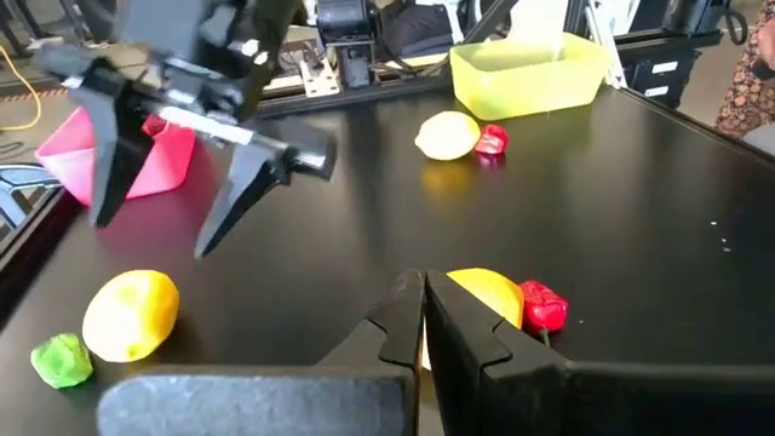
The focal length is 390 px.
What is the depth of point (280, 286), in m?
0.32
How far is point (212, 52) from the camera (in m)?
0.20
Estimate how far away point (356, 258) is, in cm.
33.3
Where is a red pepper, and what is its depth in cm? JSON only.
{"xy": [545, 316], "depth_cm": 25.0}
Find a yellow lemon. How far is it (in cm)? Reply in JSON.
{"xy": [130, 316], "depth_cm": 24.9}
